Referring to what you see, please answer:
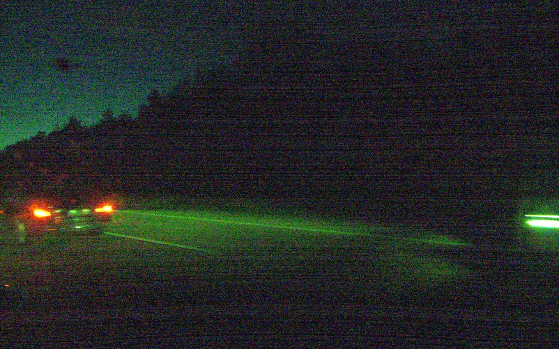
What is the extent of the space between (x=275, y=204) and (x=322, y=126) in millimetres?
11096

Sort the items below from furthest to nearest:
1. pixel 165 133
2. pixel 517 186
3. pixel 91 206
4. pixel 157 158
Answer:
pixel 165 133 → pixel 157 158 → pixel 517 186 → pixel 91 206

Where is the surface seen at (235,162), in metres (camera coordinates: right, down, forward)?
(-3.72, -1.40, 24.12)

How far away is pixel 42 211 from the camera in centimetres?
628

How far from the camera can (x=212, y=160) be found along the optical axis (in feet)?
85.2

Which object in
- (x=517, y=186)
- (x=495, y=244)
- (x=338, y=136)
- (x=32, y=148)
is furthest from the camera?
(x=32, y=148)

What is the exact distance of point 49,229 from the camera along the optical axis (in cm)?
603

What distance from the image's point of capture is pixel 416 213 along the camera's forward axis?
11.5 meters

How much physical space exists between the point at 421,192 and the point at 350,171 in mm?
4373

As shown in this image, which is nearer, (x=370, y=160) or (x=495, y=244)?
(x=495, y=244)

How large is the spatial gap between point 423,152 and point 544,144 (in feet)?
16.6

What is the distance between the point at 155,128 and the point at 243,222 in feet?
150

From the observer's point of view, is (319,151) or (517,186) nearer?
(517,186)

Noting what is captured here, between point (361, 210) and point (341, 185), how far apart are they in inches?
137

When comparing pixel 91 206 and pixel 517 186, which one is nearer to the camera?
pixel 91 206

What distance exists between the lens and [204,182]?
21.9m

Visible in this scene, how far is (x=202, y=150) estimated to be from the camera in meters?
29.9

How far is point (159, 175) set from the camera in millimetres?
27283

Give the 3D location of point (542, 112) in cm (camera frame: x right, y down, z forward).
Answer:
(1711, -425, 1860)

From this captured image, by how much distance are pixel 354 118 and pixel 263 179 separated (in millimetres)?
8937

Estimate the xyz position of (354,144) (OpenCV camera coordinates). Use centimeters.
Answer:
(574, -264, 2195)

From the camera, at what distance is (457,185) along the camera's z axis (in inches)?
509

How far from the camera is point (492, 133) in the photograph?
55.2 ft
